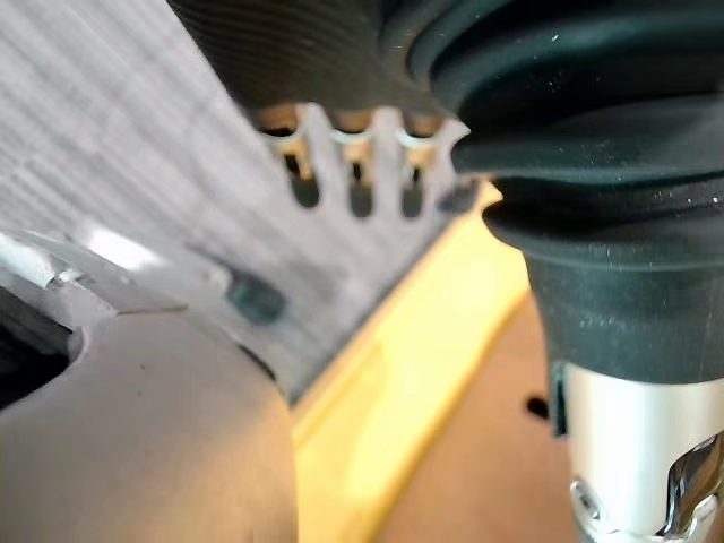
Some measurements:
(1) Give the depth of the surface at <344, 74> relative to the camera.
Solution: It's 8.5 centimetres away.
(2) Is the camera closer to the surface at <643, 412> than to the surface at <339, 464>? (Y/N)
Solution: Y
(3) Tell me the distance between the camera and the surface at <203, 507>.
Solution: Roughly 9.9 centimetres from the viewpoint.
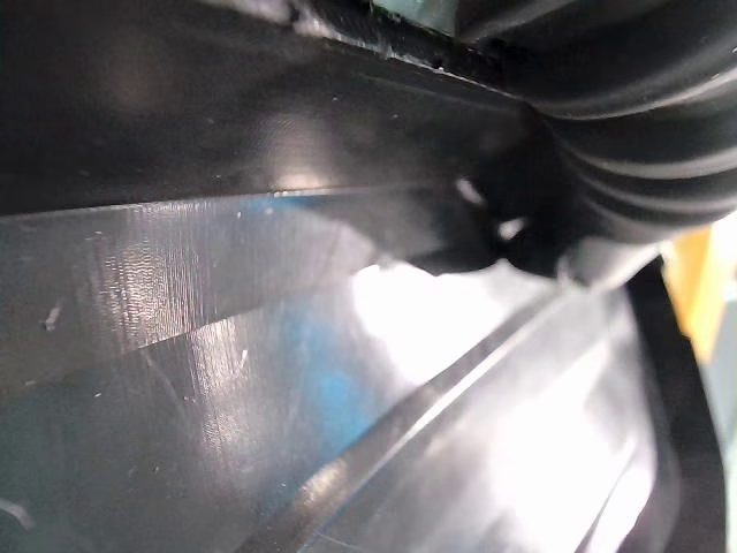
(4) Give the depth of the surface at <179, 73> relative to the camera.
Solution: It's 5.9 centimetres away.
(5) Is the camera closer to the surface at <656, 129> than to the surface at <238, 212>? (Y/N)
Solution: Y
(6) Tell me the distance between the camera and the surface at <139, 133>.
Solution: Roughly 6.7 centimetres from the viewpoint.
